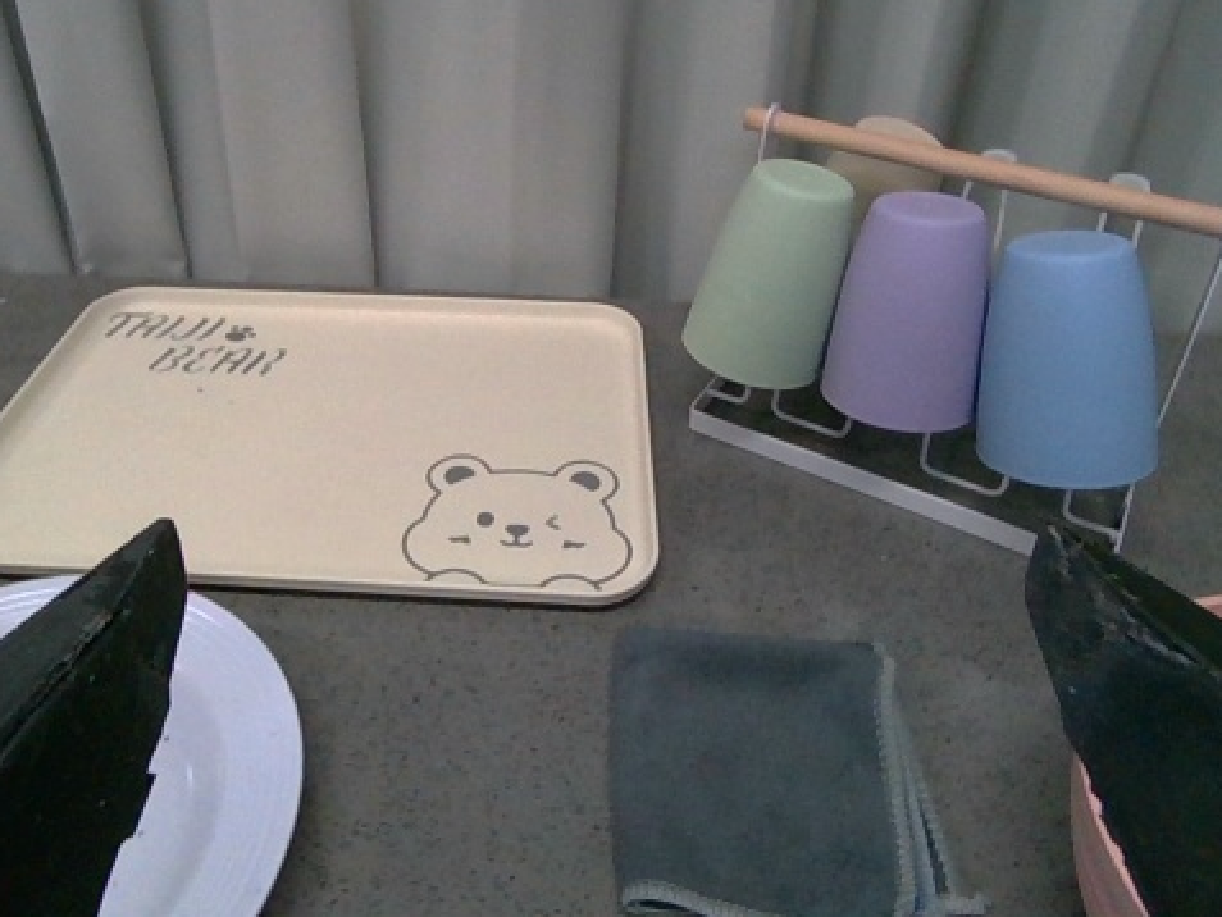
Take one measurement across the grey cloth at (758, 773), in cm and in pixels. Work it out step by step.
Real size ≈ 12.1 cm
Opposite edges: (611, 773), (918, 773)
Apparent size = 918 - 611 = 307 px
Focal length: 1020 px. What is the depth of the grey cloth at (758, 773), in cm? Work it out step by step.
Distance = focal length × real size / apparent size = 1020 × 12.1 / 307 = 40.2 cm
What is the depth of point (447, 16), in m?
0.65
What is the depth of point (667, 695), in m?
0.43
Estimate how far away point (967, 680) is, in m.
0.45
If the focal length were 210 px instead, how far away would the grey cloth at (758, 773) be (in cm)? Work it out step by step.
Distance = focal length × real size / apparent size = 210 × 12.1 / 307 = 8.3 cm
